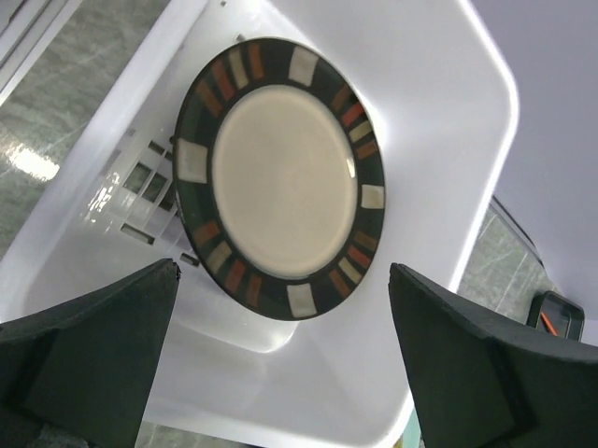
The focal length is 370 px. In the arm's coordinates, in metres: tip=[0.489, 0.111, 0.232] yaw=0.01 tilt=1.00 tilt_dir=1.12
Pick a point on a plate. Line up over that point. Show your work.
Plate: pixel (278, 175)
Where the gripper would land: (198, 249)
Offset right in the image ~ 0.079 m
Offset up in the image ~ 0.056 m
Image right, in the arm's axes = (cos(yaw), sin(yaw)) = (cos(0.01), sin(0.01)) = (1.000, 0.010)
Image up, in the arm's axes = (-sin(yaw), cos(yaw)) = (-0.010, 1.000)
Move = offset right * image right + offset up * image up = 0.079 * (1.000, 0.010) + 0.056 * (-0.010, 1.000) = (0.078, 0.057) m
Goal = tip + move = (0.489, 0.111) + (0.078, 0.057) = (0.567, 0.168) m
Length of the move = sqrt(0.078**2 + 0.057**2) = 0.097 m
Lined up before the move (within 0.02 m)? 0.097 >= 0.02, so no
